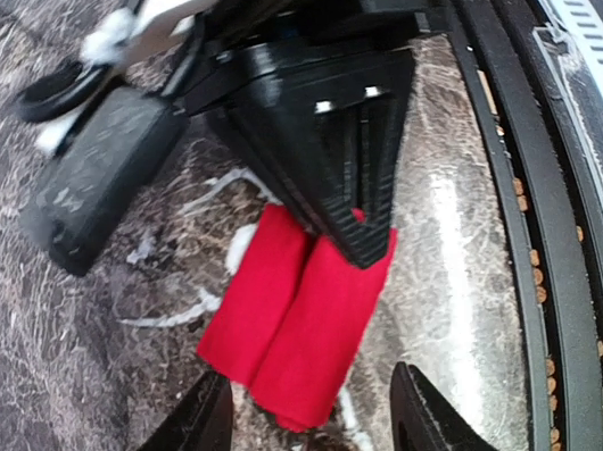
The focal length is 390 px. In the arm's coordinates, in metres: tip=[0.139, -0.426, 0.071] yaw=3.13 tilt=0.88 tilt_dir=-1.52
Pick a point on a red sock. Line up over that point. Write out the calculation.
Red sock: at (297, 383)
Going straight down, the gripper lands at: (318, 377)
Error right in the picture ≈ -0.007 m
Error up in the picture ≈ -0.001 m
Picture right, in the arm's axes = (cos(yaw), sin(yaw)) = (cos(3.13), sin(3.13)) = (-1.000, 0.012)
Picture up, in the arm's axes = (-sin(yaw), cos(yaw)) = (-0.012, -1.000)
Move = error right × picture right + error up × picture up = -0.007 × (-1.000, 0.012) + (-0.001) × (-0.012, -1.000) = (0.007, 0.001) m
Target = tip + move = (0.139, -0.426) + (0.007, 0.001) = (0.146, -0.425) m
Length of the move = √(0.007² + 0.001²) = 0.007 m
Lined up to begin with (within 0.02 m)? 0.007 < 0.02, so yes
